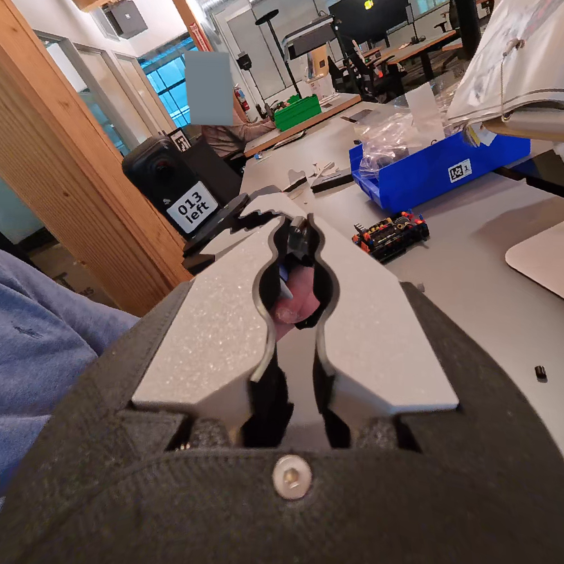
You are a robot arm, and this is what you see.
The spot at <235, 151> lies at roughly 2.248 metres from the camera.
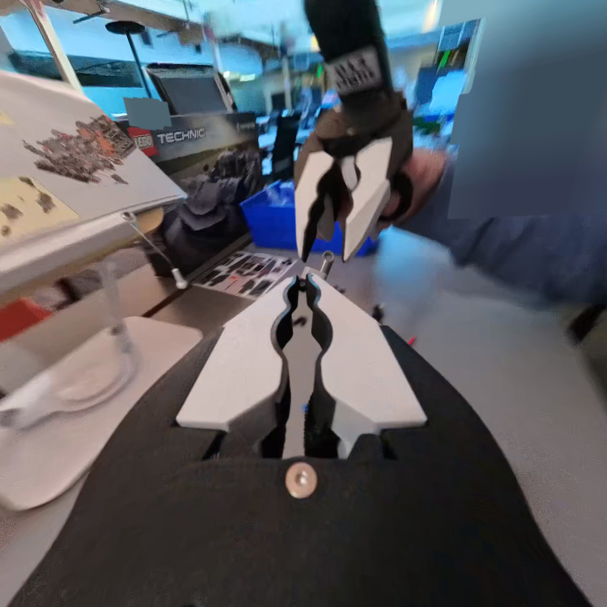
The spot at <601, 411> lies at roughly 0.249 metres from the camera.
